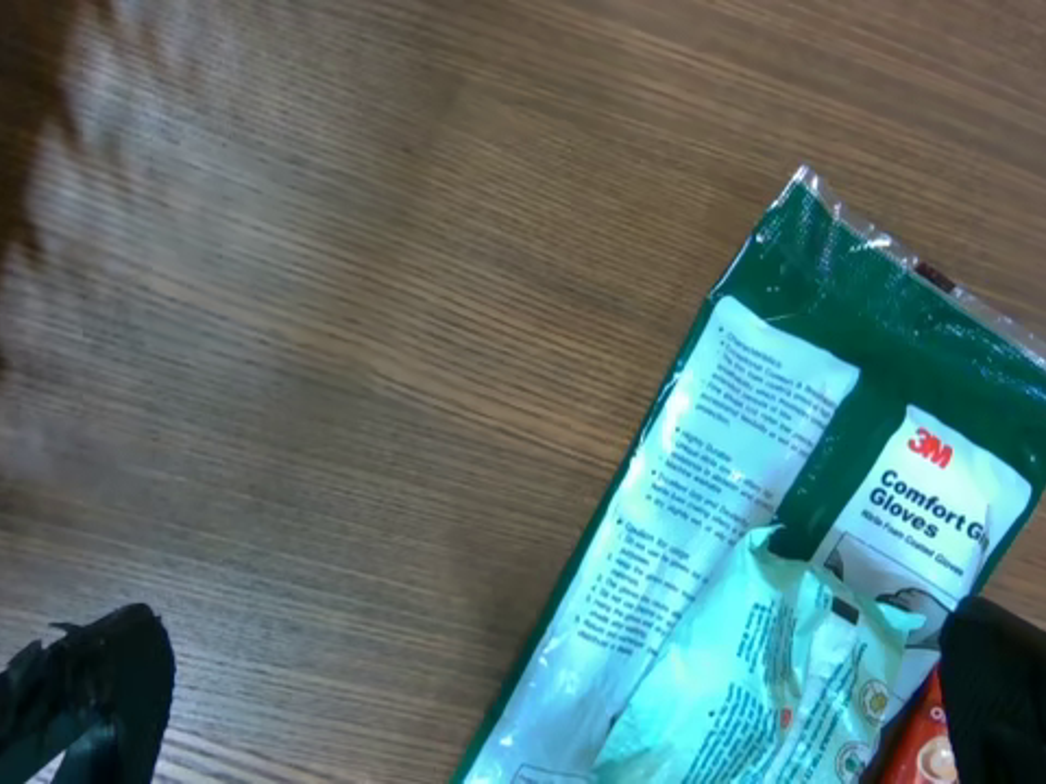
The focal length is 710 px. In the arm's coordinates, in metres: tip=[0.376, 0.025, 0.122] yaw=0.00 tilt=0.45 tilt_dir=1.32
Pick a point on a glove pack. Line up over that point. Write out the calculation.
Glove pack: pixel (833, 499)
Going straight down, the gripper lands at: (518, 487)
Error right in the picture ≈ 0.101 m
Error up in the picture ≈ -0.003 m
Picture right, in the arm's axes = (cos(yaw), sin(yaw)) = (cos(0.00), sin(0.00)) = (1.000, 0.000)
Picture up, in the arm's axes = (-sin(yaw), cos(yaw)) = (0.000, 1.000)
Move = error right × picture right + error up × picture up = 0.101 × (1.000, 0.000) + (-0.003) × (0.000, 1.000) = (0.101, -0.003) m
New position = tip + move = (0.376, 0.025) + (0.101, -0.003) = (0.477, 0.022) m
Distance to move = √(0.101² + (-0.003)²) = 0.101 m
Already lined up (within 0.02 m)? 0.101 ≥ 0.02, so no
